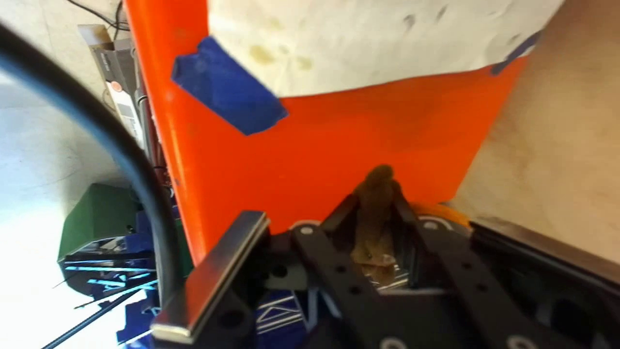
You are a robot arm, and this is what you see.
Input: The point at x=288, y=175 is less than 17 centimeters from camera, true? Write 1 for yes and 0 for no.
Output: 0
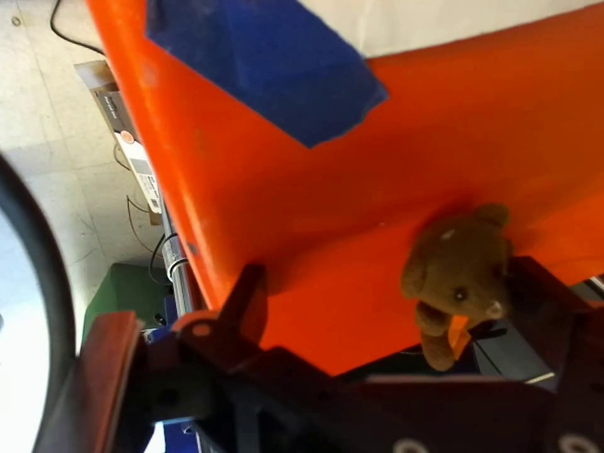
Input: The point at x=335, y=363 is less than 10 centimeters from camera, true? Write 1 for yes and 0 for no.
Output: 0
